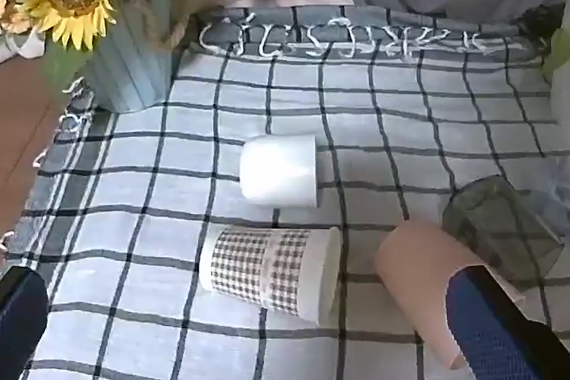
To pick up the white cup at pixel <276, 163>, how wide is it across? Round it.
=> 6 cm
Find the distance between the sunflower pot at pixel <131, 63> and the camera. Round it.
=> 51 cm
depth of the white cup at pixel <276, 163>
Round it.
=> 40 cm
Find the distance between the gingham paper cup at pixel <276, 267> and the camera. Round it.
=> 33 cm
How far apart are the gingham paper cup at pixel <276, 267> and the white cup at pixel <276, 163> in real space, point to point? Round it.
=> 10 cm
